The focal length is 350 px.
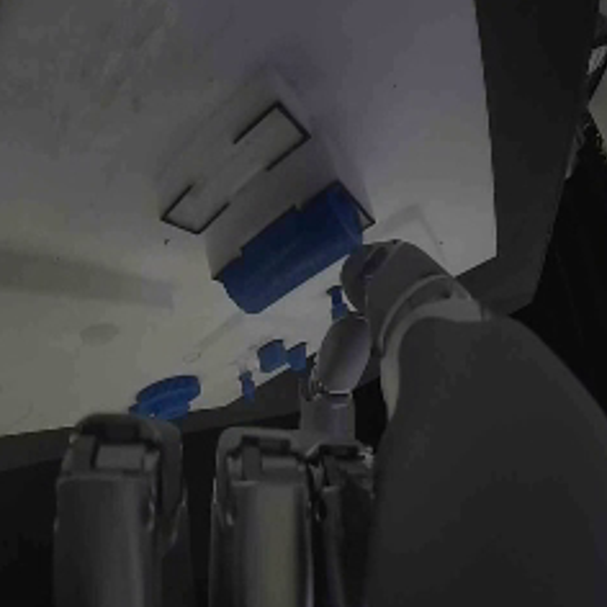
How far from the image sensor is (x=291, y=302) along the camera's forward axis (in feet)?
0.776

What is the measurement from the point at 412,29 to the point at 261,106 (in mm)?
52

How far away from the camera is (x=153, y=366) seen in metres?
0.261

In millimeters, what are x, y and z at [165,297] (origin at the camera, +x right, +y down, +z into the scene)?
(-72, -5, 177)

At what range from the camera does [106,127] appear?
9.6 centimetres

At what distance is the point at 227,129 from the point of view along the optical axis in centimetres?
10.7

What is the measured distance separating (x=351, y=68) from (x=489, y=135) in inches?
3.42

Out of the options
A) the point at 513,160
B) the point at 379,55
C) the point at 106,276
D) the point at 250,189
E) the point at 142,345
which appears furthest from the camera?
the point at 142,345

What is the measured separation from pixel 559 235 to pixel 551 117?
127.7cm

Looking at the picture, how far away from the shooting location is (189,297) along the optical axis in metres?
0.199

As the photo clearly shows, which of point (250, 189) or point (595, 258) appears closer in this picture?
point (250, 189)

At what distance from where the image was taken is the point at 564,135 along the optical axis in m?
0.160

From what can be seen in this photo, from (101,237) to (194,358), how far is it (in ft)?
0.519

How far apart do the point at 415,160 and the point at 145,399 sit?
0.877 feet

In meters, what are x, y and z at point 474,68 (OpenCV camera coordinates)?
(0.061, -0.077, 0.115)

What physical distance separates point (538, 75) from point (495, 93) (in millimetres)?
23

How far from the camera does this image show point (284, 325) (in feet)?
0.894

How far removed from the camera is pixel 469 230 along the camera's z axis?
0.778ft

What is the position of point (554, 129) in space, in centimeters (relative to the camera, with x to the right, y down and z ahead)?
(13.3, -8.7, 15.4)

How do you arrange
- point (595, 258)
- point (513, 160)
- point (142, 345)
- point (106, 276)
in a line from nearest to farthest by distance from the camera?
point (106, 276) → point (513, 160) → point (142, 345) → point (595, 258)

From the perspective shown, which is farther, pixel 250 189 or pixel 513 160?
pixel 513 160

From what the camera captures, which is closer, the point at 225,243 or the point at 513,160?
the point at 225,243

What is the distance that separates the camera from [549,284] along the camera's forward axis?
108.9 centimetres
